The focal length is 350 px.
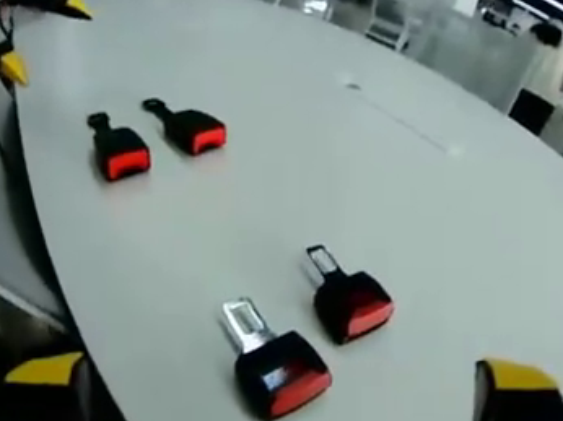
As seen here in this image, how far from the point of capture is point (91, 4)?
1039 millimetres

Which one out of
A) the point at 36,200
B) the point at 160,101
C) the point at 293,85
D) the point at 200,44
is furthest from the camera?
the point at 200,44

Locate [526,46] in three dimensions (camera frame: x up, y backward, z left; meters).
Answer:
(0.582, -0.892, -0.880)

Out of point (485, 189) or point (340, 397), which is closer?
point (340, 397)

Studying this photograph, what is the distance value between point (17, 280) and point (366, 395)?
0.265 m

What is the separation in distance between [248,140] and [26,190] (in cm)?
27.7

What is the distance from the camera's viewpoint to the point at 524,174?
595 mm

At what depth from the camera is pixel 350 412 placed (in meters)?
0.203

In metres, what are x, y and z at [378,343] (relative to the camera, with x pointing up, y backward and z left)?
(-0.104, -0.249, -0.077)

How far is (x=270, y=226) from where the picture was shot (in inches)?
12.64

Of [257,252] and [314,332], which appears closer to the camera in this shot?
[314,332]

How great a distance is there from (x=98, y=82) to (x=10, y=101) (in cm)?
16.1

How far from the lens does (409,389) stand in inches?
8.76

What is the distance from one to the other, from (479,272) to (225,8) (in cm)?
125.4

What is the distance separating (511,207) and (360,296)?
15.62 inches

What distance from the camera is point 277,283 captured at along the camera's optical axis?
274 millimetres

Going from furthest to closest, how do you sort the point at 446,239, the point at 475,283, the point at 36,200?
the point at 446,239 > the point at 475,283 > the point at 36,200

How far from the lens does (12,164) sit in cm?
32.7

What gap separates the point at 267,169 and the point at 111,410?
11.45 inches

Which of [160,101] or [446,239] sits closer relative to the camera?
[446,239]

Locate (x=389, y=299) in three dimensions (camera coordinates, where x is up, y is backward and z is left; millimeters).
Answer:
(-69, -252, -84)

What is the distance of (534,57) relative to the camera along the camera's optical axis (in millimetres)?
879

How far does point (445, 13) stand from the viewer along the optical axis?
1059mm
